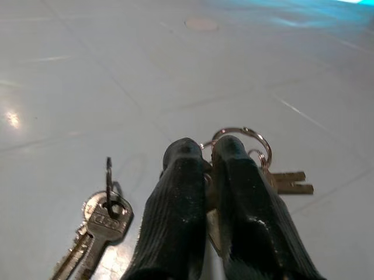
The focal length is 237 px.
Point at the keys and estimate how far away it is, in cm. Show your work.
Pixel: (102, 219)
Edges: (83, 220), (124, 239)
Span in the image = √((124 − 83)² + (239 − 220)²) = 45 px
Physical span ≈ 2.1 cm
Depth = focal length × physical span ÷ span in the image = 237 × 2.1 ÷ 45 = 11.1 cm
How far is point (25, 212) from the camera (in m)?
0.113
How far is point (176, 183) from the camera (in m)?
0.068
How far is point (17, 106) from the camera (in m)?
0.165
